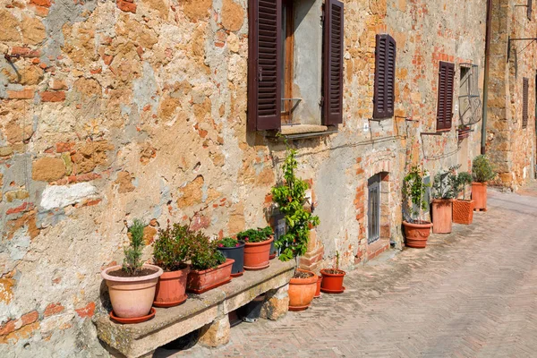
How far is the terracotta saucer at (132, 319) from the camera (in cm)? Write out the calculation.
Edges: (109, 318), (155, 314)
Physical size ≈ 32.4 cm
Apparent size = sqrt((155 - 109)^2 + (318 - 314)^2) = 46 px
Focal length ≈ 590 px
Depth = focal length * physical size / apparent size = 590 * 32.4 / 46 = 415.6 cm
